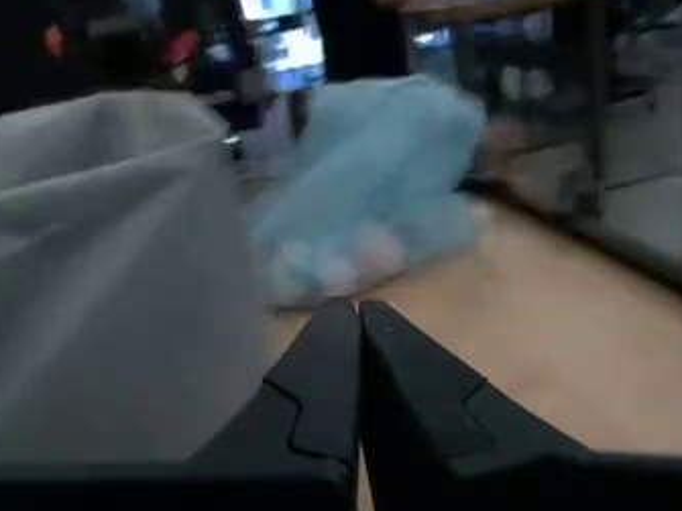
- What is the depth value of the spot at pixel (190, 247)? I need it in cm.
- Approximately 16.0 cm.
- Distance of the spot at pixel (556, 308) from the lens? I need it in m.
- It's about 0.608 m away.
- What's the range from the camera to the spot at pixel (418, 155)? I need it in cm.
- It's about 69.0 cm away.
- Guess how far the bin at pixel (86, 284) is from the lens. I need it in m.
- Maybe 0.146 m.
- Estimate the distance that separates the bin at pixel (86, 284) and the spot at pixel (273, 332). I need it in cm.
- About 46.7 cm.
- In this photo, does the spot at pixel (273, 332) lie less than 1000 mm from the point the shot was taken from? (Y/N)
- Y
